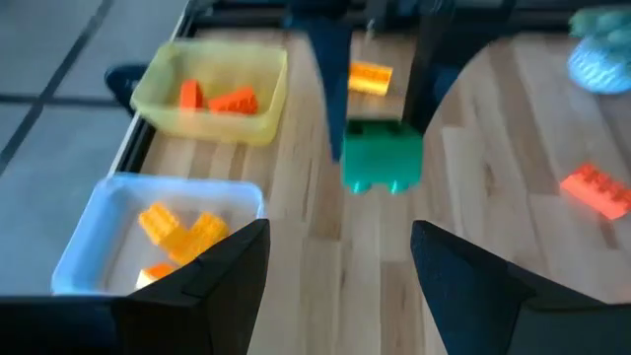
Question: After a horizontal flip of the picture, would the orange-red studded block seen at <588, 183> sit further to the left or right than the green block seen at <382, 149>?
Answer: Left.

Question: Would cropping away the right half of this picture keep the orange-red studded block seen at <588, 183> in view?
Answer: No.

